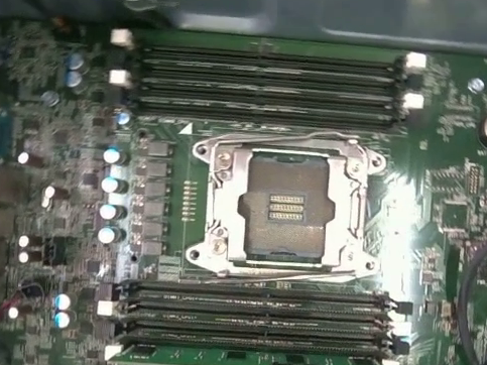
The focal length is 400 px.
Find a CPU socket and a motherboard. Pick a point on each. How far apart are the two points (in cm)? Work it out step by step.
CPU socket: pixel (287, 207), depth ≈ 21.2 cm
Motherboard: pixel (235, 206), depth ≈ 20.5 cm
Offset in the image plane ≈ 2.7 cm
Depth offset = 21.2 - 20.5 = 0.7 cm
Total distance = √(offset in the image plane² + depth offset²) = √(2.7² + 0.7²) = 2.8 cm
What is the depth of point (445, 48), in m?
0.21
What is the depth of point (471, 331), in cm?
21.6
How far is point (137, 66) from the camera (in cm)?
20.2
